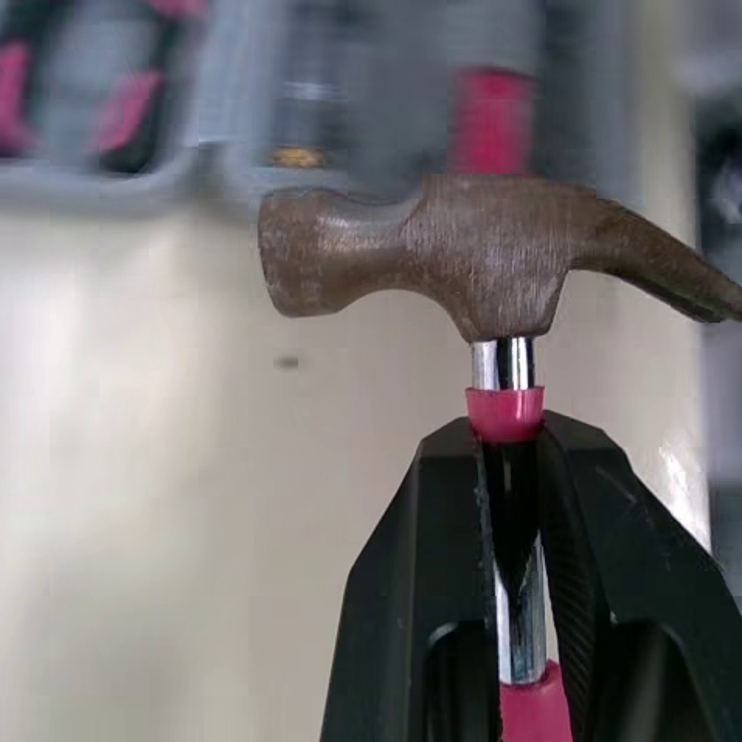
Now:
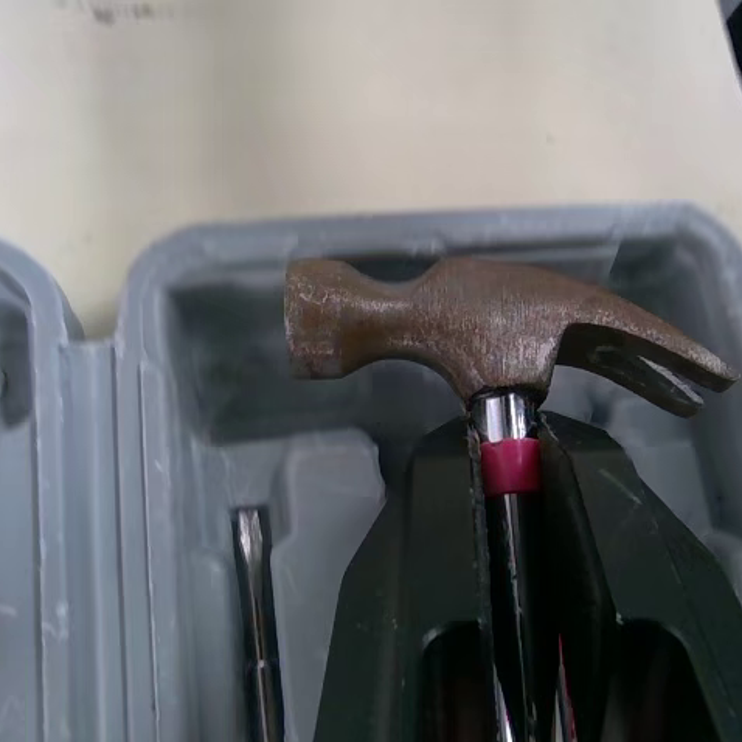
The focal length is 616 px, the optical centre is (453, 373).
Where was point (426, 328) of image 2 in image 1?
moved
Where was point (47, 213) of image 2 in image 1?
out of view
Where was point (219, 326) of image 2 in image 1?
out of view
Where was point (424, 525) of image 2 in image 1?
on the gripper
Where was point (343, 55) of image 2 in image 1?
out of view
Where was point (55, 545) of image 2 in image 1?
out of view
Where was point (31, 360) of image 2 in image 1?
out of view
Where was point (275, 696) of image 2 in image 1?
out of view
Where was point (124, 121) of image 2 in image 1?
out of view
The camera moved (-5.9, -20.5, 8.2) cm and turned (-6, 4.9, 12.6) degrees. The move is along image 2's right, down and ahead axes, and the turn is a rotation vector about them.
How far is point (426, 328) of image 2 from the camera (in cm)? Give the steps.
Match in image 1: it moved, so can't triangulate
Depth by eye ≈ 9.6 cm
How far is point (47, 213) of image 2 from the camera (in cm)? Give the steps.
Match in image 1: out of view, so can't triangulate
Depth by eye ≈ 11.5 cm
